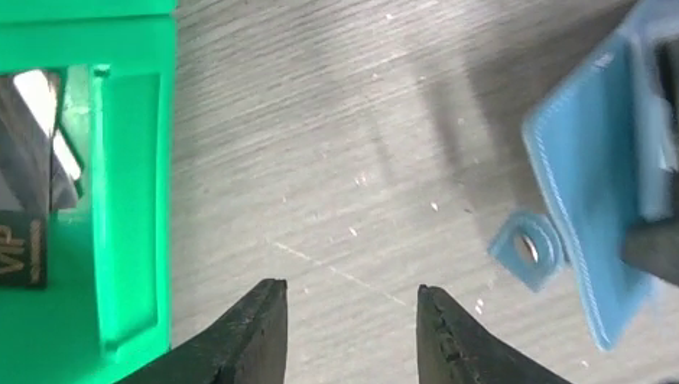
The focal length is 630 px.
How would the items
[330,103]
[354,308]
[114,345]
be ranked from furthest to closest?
[354,308]
[330,103]
[114,345]

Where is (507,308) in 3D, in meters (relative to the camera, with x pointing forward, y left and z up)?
(0.282, -0.077, -0.053)

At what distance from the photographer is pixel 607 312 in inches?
8.55

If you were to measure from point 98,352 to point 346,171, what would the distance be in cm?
10.9

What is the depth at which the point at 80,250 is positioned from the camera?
23.5 cm

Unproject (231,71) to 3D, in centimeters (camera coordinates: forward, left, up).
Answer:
(22.2, 3.7, 4.2)

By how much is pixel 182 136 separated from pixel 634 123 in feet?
0.532

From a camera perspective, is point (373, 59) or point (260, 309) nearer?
point (260, 309)

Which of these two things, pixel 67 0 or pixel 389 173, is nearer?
pixel 67 0

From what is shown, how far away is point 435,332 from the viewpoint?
0.107 m

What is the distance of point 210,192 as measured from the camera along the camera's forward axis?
240 mm

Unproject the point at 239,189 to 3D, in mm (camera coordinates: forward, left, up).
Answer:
(241, 38, 1)

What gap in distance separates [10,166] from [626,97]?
214 millimetres

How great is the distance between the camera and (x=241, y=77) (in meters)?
0.224

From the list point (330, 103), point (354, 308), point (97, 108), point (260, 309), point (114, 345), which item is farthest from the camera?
point (354, 308)

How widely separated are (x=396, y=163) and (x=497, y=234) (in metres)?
0.057

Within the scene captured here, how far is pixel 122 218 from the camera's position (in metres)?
0.195

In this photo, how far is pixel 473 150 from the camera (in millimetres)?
247

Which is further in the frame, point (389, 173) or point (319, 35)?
point (389, 173)

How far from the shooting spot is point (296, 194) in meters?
0.245

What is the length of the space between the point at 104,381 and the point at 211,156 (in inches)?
3.40

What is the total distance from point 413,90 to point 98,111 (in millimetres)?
112

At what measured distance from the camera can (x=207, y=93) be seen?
0.224 m
